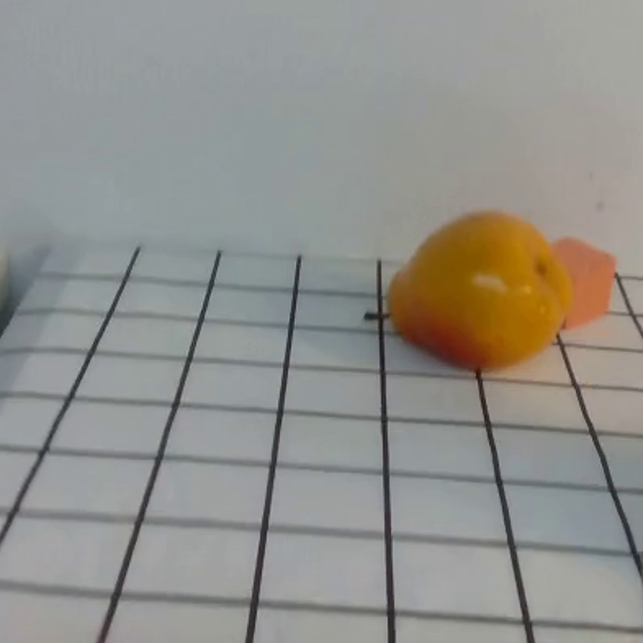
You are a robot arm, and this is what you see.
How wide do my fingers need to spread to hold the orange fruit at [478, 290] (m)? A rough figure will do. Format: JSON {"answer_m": 0.08}
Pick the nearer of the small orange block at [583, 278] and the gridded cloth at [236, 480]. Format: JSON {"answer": "gridded cloth"}
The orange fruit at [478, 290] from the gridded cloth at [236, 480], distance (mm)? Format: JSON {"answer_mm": 145}
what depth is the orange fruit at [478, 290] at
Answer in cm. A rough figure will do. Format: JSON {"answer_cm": 47}
